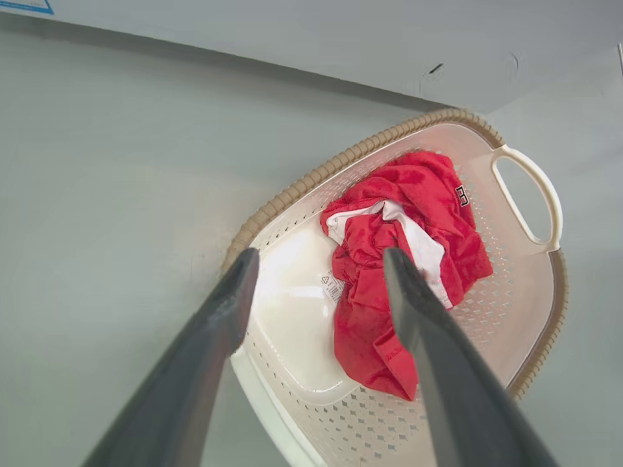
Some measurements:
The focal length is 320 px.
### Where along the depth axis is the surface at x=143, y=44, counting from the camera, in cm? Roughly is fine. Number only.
36

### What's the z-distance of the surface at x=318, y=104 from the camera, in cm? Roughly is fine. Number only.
43

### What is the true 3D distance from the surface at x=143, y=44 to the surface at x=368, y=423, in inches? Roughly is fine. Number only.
18

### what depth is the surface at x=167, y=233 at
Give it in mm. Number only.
336

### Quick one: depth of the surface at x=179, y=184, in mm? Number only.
352

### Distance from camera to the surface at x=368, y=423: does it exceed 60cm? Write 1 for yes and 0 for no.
0

